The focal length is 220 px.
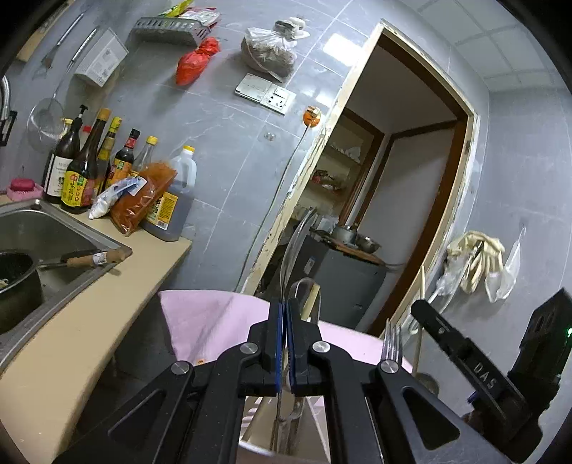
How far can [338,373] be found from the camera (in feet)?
0.211

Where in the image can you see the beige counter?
[72,339]

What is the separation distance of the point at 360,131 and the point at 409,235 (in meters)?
1.266

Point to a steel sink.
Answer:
[53, 228]

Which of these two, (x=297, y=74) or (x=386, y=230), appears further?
(x=386, y=230)

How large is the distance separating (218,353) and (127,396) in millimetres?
798

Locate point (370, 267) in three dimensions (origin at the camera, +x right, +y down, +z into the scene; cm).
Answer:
(52.6, 11.3, 123.5)

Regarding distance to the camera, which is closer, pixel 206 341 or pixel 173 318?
pixel 206 341

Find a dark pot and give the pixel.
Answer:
(13, 282)

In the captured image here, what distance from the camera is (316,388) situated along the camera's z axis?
67 millimetres

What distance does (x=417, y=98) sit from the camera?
3.682 feet

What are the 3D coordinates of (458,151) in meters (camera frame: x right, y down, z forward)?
(0.935, -0.519, 0.803)

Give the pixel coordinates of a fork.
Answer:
(391,339)

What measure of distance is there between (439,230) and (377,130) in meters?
1.498

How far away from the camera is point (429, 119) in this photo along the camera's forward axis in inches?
47.64

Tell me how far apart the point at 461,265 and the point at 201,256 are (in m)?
1.002

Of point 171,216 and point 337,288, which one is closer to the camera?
point 171,216

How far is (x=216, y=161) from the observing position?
58.4cm

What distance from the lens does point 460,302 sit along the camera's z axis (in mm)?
723

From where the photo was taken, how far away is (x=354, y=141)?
1.970 meters

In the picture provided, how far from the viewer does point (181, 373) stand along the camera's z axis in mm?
63

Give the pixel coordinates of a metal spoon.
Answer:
(298,236)
